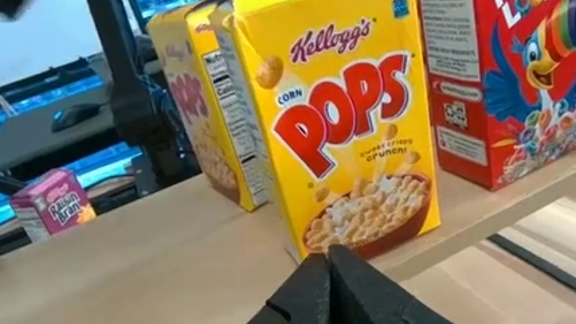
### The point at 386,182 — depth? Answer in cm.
roughly 19.5 centimeters

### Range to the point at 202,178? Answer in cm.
roughly 35.2 centimeters

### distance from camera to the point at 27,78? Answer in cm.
roughly 293.8 centimeters

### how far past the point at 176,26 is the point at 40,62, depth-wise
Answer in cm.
roughly 266.7 centimeters

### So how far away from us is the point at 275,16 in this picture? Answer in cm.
roughly 15.7 centimeters

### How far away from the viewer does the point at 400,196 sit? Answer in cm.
roughly 20.0 centimeters

